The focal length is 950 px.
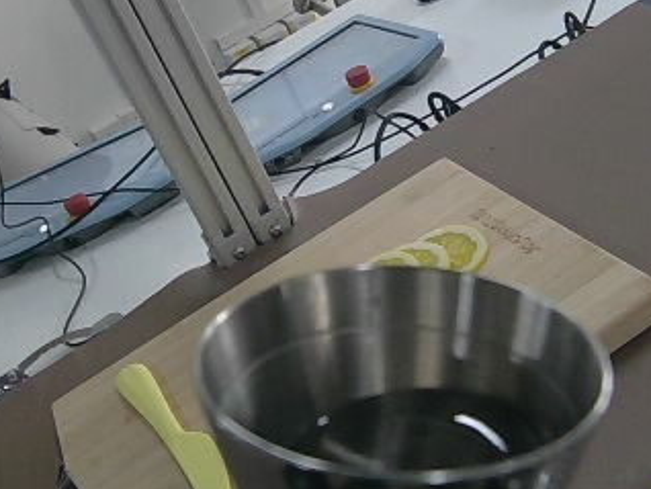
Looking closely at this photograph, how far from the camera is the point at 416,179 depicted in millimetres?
694

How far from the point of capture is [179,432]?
1.850ft

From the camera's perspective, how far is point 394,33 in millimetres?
1192

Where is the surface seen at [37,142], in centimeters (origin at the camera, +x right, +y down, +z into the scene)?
(-45.7, -16.2, 150.0)

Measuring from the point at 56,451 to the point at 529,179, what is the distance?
36.7 cm

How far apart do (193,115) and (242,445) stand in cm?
48.4

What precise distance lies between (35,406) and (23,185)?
66.3cm

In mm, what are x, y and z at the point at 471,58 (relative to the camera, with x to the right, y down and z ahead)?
(173, -220, 1114)

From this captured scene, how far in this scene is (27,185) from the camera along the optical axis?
127.9 centimetres

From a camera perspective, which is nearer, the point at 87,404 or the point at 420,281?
the point at 420,281

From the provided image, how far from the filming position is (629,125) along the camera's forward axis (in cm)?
67.1

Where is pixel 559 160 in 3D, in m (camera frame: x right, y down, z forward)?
(0.165, -0.059, 0.671)

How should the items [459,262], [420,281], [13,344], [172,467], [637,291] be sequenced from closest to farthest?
[420,281], [637,291], [172,467], [459,262], [13,344]

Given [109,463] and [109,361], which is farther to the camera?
[109,361]

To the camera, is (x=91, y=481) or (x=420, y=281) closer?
(x=420, y=281)

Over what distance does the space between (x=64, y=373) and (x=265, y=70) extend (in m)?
0.688

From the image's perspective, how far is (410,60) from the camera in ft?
3.625

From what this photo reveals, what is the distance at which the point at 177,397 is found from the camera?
1.957 ft

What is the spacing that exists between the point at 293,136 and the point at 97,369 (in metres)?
0.451

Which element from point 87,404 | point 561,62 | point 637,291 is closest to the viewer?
point 637,291

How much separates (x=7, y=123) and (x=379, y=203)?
39.74 inches

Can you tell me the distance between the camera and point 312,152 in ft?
3.516

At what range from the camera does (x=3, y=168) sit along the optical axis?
4.864 feet
